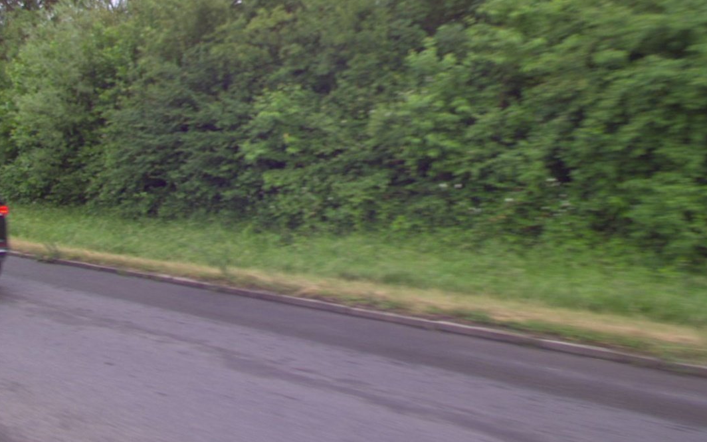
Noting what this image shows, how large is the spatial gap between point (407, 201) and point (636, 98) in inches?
159

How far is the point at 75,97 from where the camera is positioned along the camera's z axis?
1724 cm

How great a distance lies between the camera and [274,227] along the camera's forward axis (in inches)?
518

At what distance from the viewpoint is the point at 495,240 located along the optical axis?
10739 mm

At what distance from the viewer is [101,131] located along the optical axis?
14.6 m

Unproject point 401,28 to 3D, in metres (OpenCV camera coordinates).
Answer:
(0.92, -3.63, 12.85)

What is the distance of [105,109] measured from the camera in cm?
1668

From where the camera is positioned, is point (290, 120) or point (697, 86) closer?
point (697, 86)

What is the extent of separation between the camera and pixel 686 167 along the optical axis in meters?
9.48

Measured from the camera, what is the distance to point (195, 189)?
45.1ft

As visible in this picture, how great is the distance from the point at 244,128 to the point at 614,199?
7791 mm

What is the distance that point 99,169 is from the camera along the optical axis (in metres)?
16.3

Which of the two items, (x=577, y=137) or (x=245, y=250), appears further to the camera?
(x=245, y=250)

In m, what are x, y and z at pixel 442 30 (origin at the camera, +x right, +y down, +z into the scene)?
(1.89, -3.99, 14.40)

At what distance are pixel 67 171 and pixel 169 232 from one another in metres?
5.74

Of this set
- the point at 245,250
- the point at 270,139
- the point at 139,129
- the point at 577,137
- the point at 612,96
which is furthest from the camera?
the point at 139,129

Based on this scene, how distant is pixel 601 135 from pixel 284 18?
666 centimetres

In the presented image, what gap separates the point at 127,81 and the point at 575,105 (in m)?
11.2

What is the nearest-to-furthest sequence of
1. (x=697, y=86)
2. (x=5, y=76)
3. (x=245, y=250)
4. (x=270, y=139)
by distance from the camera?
(x=697, y=86), (x=245, y=250), (x=270, y=139), (x=5, y=76)

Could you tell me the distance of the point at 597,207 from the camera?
986 cm

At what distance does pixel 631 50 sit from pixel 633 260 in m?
2.75

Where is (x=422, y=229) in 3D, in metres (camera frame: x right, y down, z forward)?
(1.13, 0.12, 11.54)

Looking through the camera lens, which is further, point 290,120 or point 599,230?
point 290,120
